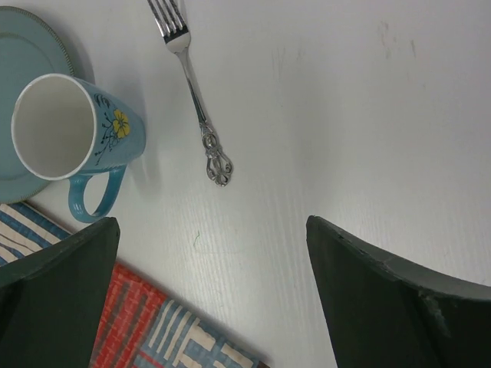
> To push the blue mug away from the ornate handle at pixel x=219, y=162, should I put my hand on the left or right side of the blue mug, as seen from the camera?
Right
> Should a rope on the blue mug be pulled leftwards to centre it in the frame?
No
